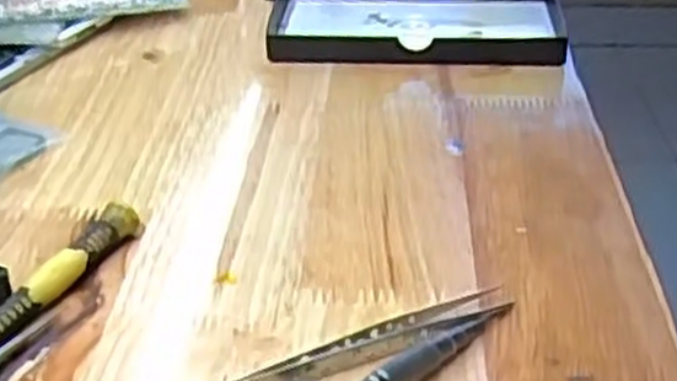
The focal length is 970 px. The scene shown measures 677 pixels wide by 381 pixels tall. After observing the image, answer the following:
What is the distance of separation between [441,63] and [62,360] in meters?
0.30

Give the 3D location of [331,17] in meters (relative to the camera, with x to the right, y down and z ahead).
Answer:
(-0.005, -0.117, 0.653)

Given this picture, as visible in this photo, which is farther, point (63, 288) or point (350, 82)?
point (350, 82)

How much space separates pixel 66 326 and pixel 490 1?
1.265 ft

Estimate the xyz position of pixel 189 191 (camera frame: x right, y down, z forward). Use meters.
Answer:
(-0.068, 0.000, 0.450)

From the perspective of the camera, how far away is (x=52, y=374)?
0.35m

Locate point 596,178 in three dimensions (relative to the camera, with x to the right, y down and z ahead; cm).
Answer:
(12.0, -0.5, 44.4)

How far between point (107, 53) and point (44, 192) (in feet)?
0.53

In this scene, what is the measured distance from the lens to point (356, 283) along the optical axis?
15.29 inches

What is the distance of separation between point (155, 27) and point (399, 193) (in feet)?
0.82

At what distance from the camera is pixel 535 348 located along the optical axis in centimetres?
35.1

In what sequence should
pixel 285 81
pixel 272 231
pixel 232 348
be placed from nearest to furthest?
pixel 232 348 → pixel 272 231 → pixel 285 81

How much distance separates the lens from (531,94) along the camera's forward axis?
1.775ft

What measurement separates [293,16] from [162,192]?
0.24 m

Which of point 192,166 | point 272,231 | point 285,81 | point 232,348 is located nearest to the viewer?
point 232,348

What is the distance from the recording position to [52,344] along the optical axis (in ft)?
1.18

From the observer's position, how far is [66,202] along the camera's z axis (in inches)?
17.59

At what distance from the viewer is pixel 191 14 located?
64.0cm

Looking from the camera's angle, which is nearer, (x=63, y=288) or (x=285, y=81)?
(x=63, y=288)

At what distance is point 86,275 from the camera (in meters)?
0.39

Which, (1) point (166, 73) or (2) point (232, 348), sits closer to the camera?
(2) point (232, 348)

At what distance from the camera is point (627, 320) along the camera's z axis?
0.36 metres

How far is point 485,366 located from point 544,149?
0.16 m
